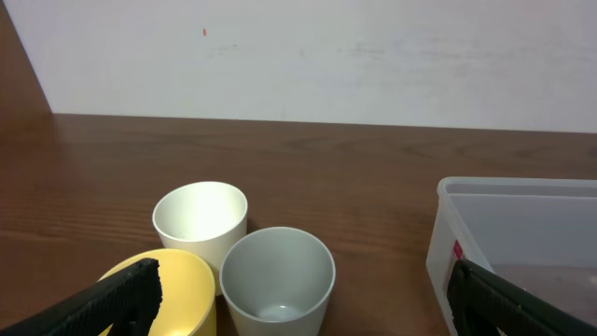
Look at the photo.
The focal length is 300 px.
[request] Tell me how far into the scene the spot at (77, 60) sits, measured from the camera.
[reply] 57.1 cm
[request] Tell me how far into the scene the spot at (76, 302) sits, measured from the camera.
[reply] 6.6 cm
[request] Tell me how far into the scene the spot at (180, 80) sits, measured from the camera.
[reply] 57.8 cm
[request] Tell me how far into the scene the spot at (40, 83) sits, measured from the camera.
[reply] 60.0 cm
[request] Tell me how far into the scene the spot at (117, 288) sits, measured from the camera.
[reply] 7.6 cm
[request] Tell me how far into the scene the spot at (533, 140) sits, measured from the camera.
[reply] 55.6 cm
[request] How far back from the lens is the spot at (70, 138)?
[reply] 53.9 cm
